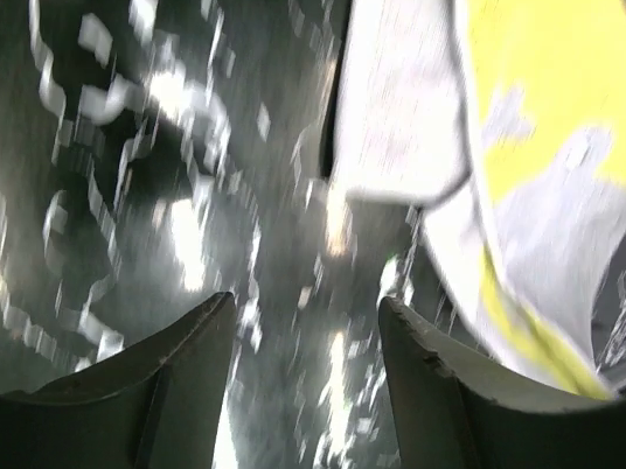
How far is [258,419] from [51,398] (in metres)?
0.217

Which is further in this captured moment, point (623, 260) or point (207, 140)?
point (623, 260)

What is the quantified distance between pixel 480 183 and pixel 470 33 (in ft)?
0.263

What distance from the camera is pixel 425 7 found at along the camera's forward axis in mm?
210

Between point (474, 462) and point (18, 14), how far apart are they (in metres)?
0.177

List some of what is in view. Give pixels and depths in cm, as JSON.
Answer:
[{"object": "towel", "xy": [556, 119], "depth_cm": 26.0}]

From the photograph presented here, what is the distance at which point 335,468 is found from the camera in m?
0.312

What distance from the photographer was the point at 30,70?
0.501 ft

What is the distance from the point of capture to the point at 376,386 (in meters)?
0.300

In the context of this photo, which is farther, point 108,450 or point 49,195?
point 49,195

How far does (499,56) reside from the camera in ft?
0.761

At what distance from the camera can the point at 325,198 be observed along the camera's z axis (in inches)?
8.92

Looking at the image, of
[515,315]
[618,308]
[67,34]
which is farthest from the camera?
[618,308]

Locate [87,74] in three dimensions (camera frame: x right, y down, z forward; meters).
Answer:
(-0.080, -0.056, 0.161)

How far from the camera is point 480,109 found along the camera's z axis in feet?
0.781

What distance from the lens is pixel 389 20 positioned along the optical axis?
206 millimetres

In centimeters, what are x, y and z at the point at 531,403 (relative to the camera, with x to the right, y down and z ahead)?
(3.1, 2.4, 6.4)

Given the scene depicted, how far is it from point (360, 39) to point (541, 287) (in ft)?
0.685
